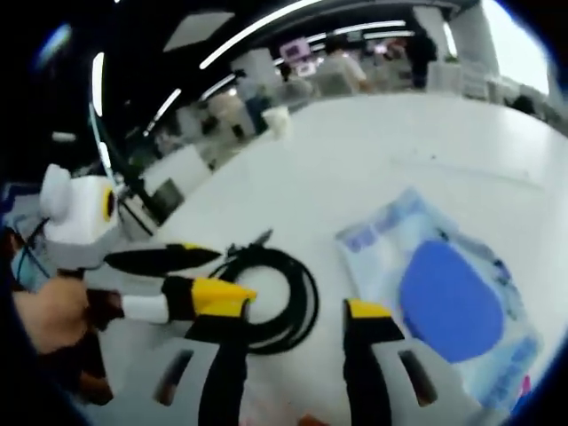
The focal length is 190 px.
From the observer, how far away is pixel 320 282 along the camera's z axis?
0.157 m

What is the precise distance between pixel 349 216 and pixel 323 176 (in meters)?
0.101

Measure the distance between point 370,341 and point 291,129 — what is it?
1.923 ft

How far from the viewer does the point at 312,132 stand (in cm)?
45.0

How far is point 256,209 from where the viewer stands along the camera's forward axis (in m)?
0.276

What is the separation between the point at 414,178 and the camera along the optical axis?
20.4 cm

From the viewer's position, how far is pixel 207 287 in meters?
0.123

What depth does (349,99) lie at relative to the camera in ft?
2.140

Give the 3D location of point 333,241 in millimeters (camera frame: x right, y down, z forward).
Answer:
(41, 25, 185)

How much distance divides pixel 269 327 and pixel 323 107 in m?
0.754

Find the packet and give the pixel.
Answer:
(453,302)

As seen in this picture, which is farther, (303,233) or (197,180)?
(197,180)

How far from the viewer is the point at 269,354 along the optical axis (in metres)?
0.119

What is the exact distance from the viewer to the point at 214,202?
351 mm

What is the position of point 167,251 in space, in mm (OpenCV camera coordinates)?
(-117, 32, 146)

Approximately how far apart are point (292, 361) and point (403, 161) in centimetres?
28.4

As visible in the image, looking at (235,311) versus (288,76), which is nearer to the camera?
(235,311)

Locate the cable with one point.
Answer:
[286, 302]

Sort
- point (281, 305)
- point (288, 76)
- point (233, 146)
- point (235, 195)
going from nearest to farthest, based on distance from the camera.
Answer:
point (281, 305) → point (235, 195) → point (288, 76) → point (233, 146)

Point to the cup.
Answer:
(280, 121)
